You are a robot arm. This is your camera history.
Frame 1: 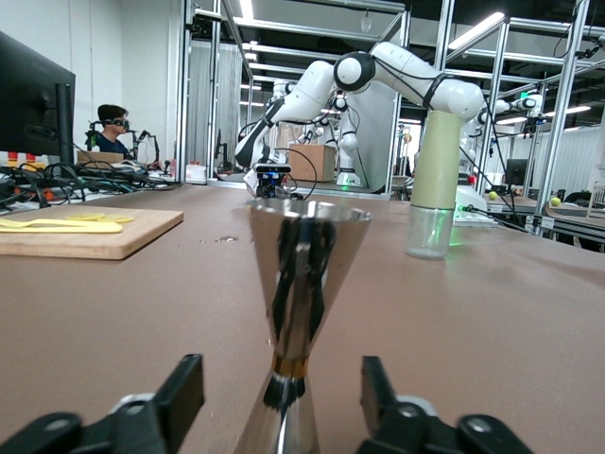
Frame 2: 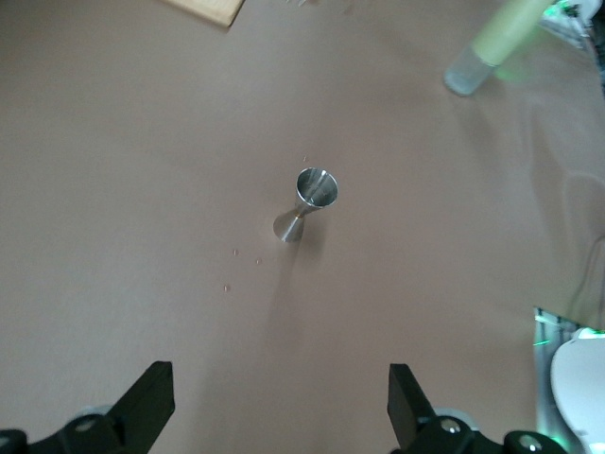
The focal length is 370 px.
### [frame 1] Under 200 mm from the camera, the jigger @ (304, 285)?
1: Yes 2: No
1: Yes

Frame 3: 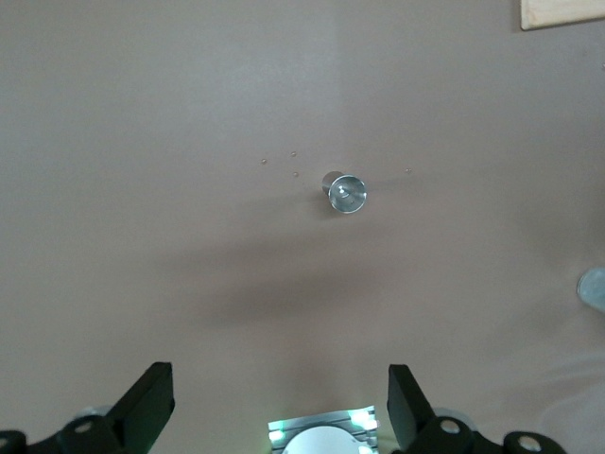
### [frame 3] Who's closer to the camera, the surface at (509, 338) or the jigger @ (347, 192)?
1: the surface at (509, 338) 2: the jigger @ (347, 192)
2: the jigger @ (347, 192)

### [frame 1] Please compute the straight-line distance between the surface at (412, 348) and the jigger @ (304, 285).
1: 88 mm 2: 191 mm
2: 191 mm

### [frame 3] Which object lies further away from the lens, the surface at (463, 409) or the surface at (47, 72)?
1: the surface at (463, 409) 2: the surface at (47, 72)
1: the surface at (463, 409)

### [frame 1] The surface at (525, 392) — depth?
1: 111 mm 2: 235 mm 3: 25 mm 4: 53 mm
2: 235 mm

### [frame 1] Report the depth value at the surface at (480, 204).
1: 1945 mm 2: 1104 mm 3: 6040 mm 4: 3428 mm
2: 1104 mm

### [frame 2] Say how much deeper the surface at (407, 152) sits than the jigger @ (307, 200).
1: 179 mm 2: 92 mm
1: 179 mm

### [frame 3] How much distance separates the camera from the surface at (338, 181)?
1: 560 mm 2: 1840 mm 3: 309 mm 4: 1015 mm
1: 560 mm

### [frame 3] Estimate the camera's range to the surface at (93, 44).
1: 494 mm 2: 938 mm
1: 494 mm

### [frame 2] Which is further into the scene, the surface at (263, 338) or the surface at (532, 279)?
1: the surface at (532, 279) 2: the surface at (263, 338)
1: the surface at (532, 279)

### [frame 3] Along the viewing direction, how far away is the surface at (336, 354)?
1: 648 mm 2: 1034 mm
1: 648 mm

